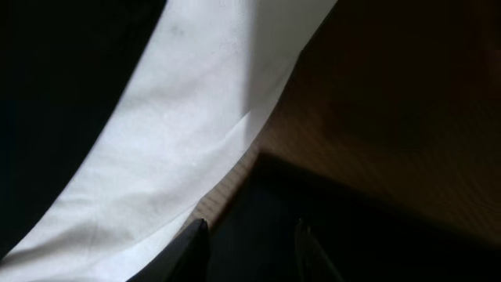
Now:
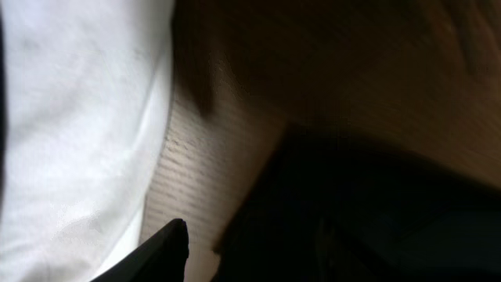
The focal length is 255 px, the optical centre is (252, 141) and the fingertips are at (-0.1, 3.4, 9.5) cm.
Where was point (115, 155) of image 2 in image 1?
[200, 147]
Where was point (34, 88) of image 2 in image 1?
[162, 67]
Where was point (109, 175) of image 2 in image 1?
[185, 162]
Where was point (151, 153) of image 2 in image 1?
[232, 155]
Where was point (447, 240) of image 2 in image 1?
out of view
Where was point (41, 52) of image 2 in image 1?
[183, 39]
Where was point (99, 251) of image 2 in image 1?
[146, 228]
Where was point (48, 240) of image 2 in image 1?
[106, 201]
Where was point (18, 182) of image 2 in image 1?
[109, 143]
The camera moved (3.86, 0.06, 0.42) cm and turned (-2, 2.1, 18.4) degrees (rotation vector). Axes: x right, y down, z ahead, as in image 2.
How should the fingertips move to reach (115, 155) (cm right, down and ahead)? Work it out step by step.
Match in image 1: (200, 147)
Lens distortion: small
With the camera's turn undone = (200, 147) rotated by (2, -2.1, -18.4) degrees = (194, 156)
Shift in x = 194 − 115 = 79 px
Pixels from centre = 194 − 252 = -58 px
Depth = (focal length × move right − pixels from centre × move ahead) / shift = (255 × 3.86 − (-58) × 0.42) / 79 = (984.3 − (-24.36)) / 79 = 1008.66 / 79 = 12.8 cm
Right of the camera = (x − centre x) × depth / focal length = (115 − 252) × 12.8 / 255 = -6.9 cm
Down from the camera = (y − centre y) × depth / focal length = (155 − 141) × 12.8 / 255 = 0.7 cm
From the fingertips = (right, down, depth) − fingertips = (-6.9, 0.7, 12.8) − (-0.1, 3.4, 9.5) = (-6.8, -2.7, 3.3) cm
Between the fingers? no
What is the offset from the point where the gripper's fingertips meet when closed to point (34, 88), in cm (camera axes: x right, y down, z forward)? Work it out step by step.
Match in image 1: (162, 67)
Lens distortion: small
With the camera's turn undone = (162, 67) rotated by (2, -2.1, -18.4) degrees = (130, 91)
Shift in x = 130 − 34 = 96 px
Pixels from centre = 130 − 252 = -122 px
Depth = (focal length × move right − pixels from centre × move ahead) / shift = (255 × 3.86 − (-122) × 0.42) / 96 = (984.3 − (-51.24)) / 96 = 1035.54 / 96 = 10.8 cm
Right of the camera ≈ -9.4 cm
Down from the camera ≈ -2.3 cm
From the fingertips = (right, down, depth) − fingertips = (-9.4, -2.3, 10.8) − (-0.1, 3.4, 9.5) = (-9.3, -5.7, 1.3) cm
Between the fingers? no
